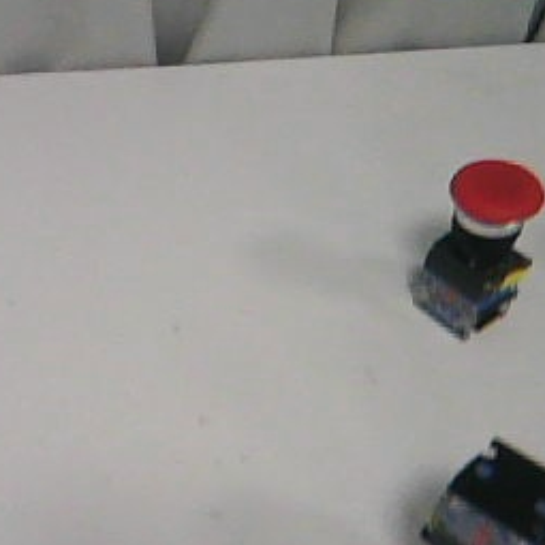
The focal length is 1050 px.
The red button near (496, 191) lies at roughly 42 centimeters from the camera.
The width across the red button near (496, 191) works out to 4 centimeters.
